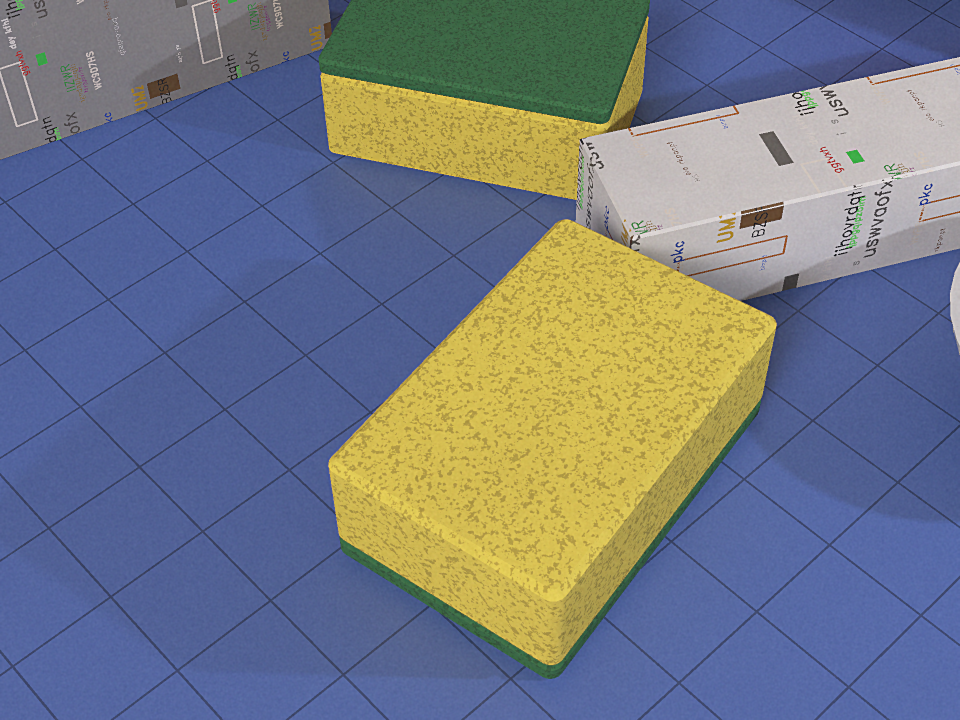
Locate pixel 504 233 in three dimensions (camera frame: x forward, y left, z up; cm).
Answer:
(48.0, -0.8, 4.0)

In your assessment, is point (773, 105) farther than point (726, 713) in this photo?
Yes

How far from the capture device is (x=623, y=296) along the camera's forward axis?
0.408 metres

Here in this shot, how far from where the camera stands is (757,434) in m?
0.427

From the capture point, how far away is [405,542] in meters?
0.375

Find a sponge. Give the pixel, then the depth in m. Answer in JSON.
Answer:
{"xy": [551, 442], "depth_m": 0.377}

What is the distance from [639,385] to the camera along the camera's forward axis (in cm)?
38.8

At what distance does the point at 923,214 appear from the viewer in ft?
1.488

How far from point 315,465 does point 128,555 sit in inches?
2.19

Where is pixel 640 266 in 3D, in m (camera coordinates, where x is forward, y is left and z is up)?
(0.415, -0.044, 0.025)

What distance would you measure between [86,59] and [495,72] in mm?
135

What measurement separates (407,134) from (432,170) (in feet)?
0.051

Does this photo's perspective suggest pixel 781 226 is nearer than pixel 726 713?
No

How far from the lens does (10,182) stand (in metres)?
0.498

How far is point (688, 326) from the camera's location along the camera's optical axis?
40.1cm

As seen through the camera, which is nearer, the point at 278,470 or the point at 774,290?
the point at 278,470

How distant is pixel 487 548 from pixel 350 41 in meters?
0.194

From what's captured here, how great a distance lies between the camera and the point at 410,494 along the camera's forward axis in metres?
0.367
